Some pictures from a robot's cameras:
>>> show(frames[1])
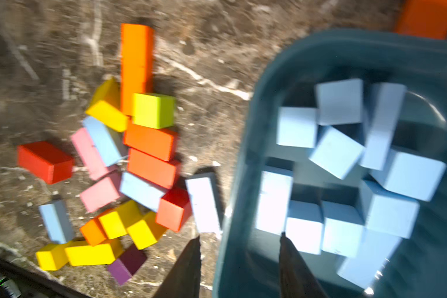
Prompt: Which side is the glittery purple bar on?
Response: left

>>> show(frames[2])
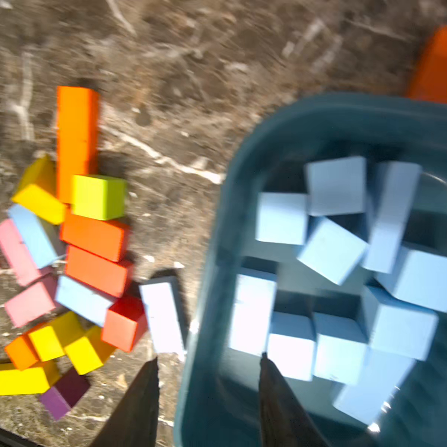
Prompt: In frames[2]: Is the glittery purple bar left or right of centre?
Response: left

